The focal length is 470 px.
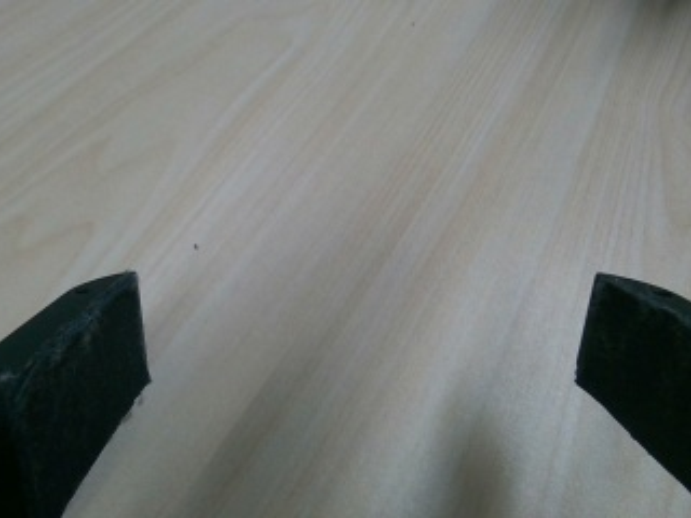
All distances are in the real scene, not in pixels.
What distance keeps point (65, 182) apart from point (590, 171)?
0.605ft

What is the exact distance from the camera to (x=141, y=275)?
0.140m

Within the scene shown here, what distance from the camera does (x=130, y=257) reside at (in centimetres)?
14.3

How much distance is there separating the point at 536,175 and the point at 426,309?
68mm

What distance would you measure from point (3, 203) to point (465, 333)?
15.5 centimetres

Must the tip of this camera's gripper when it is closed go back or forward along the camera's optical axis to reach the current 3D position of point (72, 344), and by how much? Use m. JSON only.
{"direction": "back", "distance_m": 0.049}

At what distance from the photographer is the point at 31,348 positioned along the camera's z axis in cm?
6.0

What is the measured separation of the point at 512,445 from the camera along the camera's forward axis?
0.122 metres

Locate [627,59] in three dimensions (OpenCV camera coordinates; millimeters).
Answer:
(119, -85, 204)

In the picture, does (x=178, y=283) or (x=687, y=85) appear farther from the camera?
(x=687, y=85)

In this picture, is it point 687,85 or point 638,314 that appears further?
point 687,85

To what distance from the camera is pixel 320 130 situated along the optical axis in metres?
0.174

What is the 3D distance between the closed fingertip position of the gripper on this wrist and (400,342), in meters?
0.029

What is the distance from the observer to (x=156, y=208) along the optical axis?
0.153 m

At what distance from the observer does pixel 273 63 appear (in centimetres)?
19.2

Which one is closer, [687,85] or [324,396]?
[324,396]

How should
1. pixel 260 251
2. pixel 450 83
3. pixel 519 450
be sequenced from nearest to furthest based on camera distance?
pixel 519 450 → pixel 260 251 → pixel 450 83

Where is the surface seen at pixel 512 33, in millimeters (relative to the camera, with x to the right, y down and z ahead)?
(73, -99, 209)

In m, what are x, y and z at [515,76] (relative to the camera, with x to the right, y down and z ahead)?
(0.069, -0.075, 0.195)

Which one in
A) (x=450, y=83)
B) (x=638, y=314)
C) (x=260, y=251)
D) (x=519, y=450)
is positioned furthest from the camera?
(x=450, y=83)

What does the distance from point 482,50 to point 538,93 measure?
32mm

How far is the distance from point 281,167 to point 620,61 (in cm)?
15.3

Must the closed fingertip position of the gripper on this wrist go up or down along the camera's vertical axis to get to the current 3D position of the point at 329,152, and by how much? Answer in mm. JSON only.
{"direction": "up", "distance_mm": 46}

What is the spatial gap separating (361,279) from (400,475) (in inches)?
2.18

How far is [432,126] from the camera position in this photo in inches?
7.03

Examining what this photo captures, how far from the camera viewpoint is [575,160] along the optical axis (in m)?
0.173

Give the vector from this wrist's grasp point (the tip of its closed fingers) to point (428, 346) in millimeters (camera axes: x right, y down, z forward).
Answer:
(20, 17, 21)
